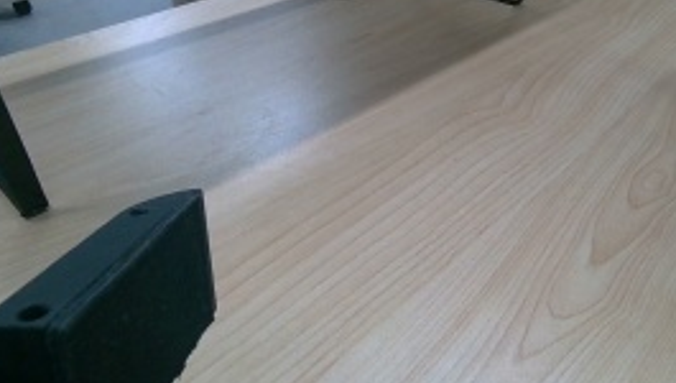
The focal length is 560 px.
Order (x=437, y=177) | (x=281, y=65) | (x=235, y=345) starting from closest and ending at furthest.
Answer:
1. (x=235, y=345)
2. (x=437, y=177)
3. (x=281, y=65)

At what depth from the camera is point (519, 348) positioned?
0.282 m

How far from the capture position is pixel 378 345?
291mm

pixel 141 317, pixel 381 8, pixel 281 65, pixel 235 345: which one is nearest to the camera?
pixel 141 317

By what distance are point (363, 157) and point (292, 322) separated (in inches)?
6.39

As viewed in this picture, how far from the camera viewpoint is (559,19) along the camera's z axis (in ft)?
2.138

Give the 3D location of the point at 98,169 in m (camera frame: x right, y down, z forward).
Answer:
(-0.174, -0.016, 0.429)

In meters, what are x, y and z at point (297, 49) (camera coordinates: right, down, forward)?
(-0.042, -0.150, 0.593)

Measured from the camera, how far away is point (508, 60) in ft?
1.844

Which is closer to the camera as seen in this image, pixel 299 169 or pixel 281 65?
pixel 299 169

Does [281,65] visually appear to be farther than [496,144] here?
Yes

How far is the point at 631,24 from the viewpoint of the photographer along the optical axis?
0.638m

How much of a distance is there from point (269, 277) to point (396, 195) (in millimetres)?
109

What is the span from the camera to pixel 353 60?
0.571 meters

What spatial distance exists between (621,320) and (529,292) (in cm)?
5.2

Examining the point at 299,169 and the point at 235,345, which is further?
the point at 299,169

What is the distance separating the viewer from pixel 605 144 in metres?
0.431

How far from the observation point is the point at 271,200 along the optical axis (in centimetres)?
39.0

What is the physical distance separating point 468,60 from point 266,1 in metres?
0.292

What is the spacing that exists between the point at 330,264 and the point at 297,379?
0.260 ft

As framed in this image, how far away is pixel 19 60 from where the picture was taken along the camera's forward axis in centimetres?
59.2

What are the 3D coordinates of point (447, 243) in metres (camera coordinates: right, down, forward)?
(0.070, 0.033, 0.349)

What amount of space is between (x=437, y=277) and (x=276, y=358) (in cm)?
10.3
